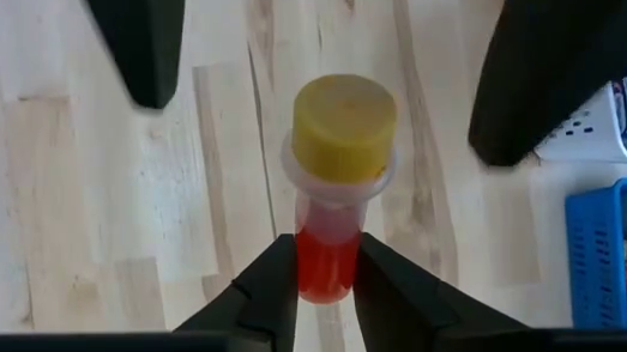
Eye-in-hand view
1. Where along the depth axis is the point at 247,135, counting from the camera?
The point at 247,135 sits 29.3 centimetres from the camera.
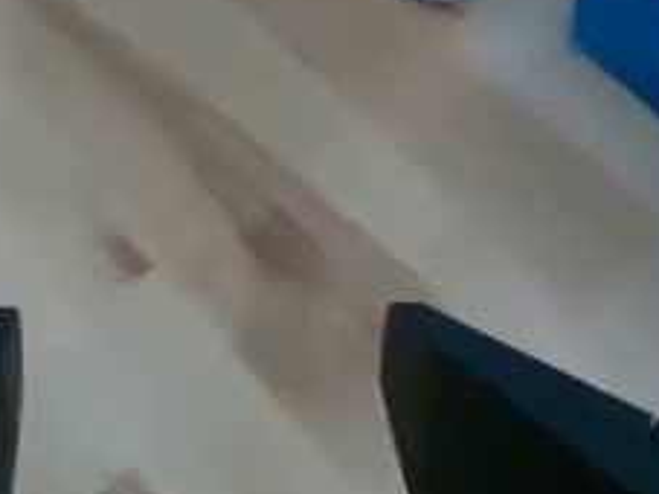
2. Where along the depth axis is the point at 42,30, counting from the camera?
The point at 42,30 sits 32.5 centimetres from the camera.
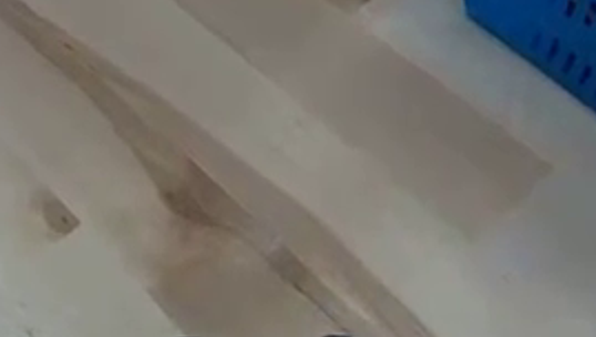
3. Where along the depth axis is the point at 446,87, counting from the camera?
The point at 446,87 sits 27.6 centimetres from the camera.
